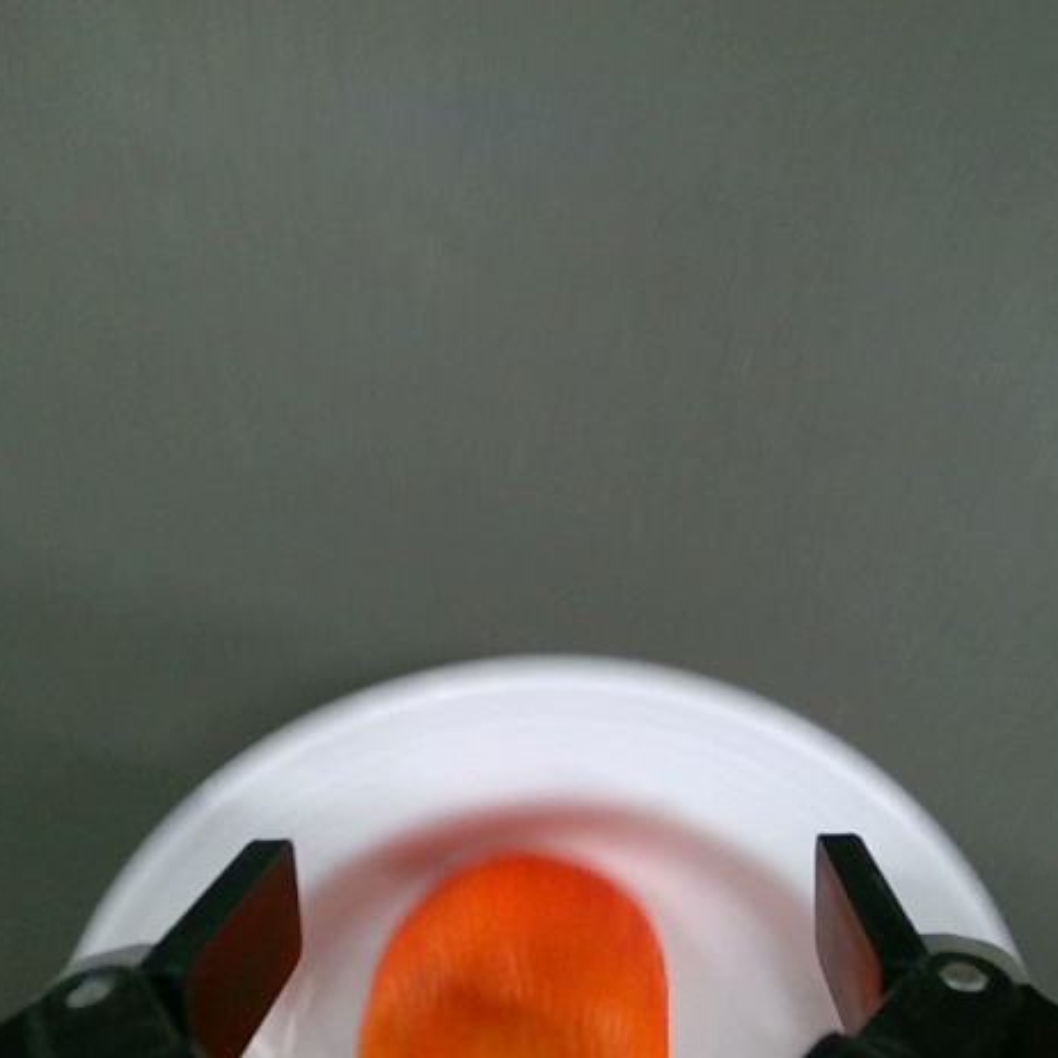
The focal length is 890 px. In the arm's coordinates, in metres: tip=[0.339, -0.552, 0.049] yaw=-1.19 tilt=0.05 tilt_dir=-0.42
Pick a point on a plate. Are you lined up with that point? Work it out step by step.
Plate: at (646, 772)
Going straight down, the gripper lands at: (564, 836)
Offset right in the image ~ 0.018 m
Offset up in the image ~ 0.015 m
Image right, in the arm's axes = (cos(yaw), sin(yaw)) = (cos(-1.19), sin(-1.19)) = (0.372, -0.928)
Image up, in the arm's axes = (-sin(yaw), cos(yaw)) = (0.928, 0.372)
Move = offset right * image right + offset up * image up = 0.018 * (0.372, -0.928) + 0.015 * (0.928, 0.372) = (0.021, -0.011) m
New position = tip + move = (0.339, -0.552) + (0.021, -0.011) = (0.360, -0.563) m
Distance to move = sqrt(0.021**2 + (-0.011)**2) = 0.024 m
Lined up (within 0.02 m)? 0.024 >= 0.02, so no
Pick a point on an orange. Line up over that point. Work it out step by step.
Orange: at (520, 983)
Going straight down, the gripper lands at: (564, 836)
Offset right in the image ~ -0.007 m
Offset up in the image ~ -0.015 m
Image right, in the arm's axes = (cos(yaw), sin(yaw)) = (cos(-1.19), sin(-1.19)) = (0.372, -0.928)
Image up, in the arm's axes = (-sin(yaw), cos(yaw)) = (0.928, 0.372)
Move = offset right * image right + offset up * image up = -0.007 * (0.372, -0.928) + (-0.015) * (0.928, 0.372) = (-0.017, 0.001) m
New position = tip + move = (0.339, -0.552) + (-0.017, 0.001) = (0.322, -0.551) m
Distance to move = sqrt((-0.017)**2 + 0.001**2) = 0.017 m
Lined up to begin with (within 0.02 m)? 0.017 < 0.02, so yes
